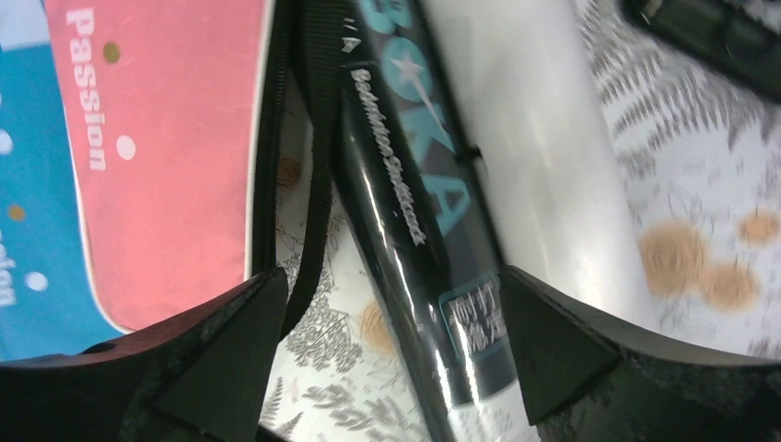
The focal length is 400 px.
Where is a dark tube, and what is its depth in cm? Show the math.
Pixel: (411, 195)
Edges: (358, 243), (484, 205)
Span in pixels = sqrt((484 - 358)^2 + (243 - 205)^2) = 132 px
True span: about 6.2 cm
Depth = focal length * true span / span in pixels = 400 * 6.2 / 132 = 18.8 cm
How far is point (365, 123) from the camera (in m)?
0.175
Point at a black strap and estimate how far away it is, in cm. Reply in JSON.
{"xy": [320, 94], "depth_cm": 17.3}
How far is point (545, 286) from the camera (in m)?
0.117
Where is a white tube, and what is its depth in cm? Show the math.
Pixel: (511, 43)
Edges: (482, 181), (610, 146)
Span in pixels = sqrt((610 - 482)^2 + (181 - 146)^2) = 133 px
True span: about 6.2 cm
Depth = focal length * true span / span in pixels = 400 * 6.2 / 133 = 18.6 cm
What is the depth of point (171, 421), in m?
0.074
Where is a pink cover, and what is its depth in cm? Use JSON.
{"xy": [156, 59], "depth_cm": 16.8}
